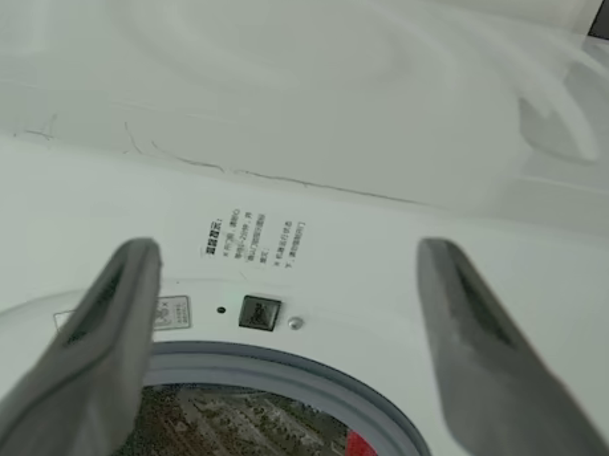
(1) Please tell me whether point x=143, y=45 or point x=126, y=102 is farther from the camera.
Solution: point x=143, y=45
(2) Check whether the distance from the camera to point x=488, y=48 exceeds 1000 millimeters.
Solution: no
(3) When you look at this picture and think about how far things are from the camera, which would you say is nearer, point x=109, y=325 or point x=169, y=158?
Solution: point x=109, y=325
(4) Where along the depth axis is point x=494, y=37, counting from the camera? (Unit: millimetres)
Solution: 688 millimeters
